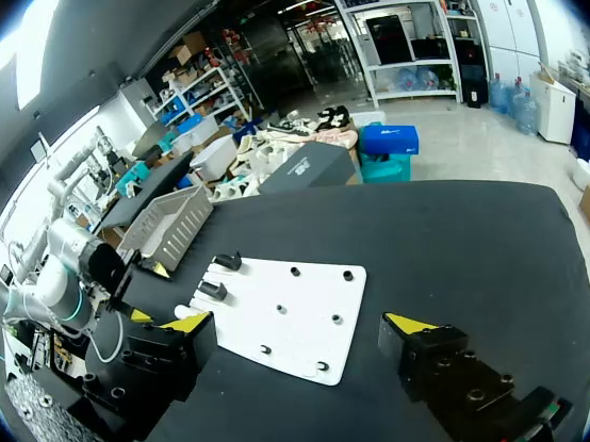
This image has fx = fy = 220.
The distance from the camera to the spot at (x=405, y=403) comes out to 0.5 ft.
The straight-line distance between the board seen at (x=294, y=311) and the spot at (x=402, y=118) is 8.5 ft.
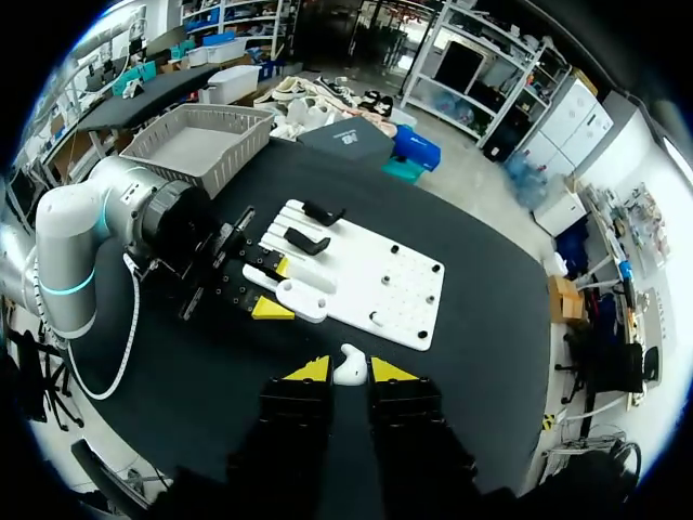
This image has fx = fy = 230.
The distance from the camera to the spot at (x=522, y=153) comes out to 6.5 ft.
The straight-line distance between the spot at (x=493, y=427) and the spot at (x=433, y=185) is 6.0 ft.
